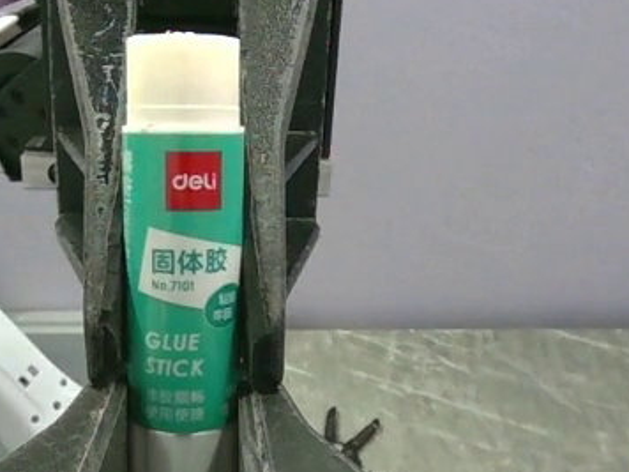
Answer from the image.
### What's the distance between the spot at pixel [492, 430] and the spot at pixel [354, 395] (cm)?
13.0 centimetres

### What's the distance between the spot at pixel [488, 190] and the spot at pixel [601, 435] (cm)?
23.8 centimetres

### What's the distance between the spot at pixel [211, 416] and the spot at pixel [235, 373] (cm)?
0.8 centimetres

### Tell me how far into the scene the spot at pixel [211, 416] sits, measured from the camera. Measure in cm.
12.4 centimetres

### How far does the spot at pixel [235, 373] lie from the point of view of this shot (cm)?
12.8 centimetres

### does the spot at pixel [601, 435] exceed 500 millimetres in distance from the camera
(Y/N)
Y

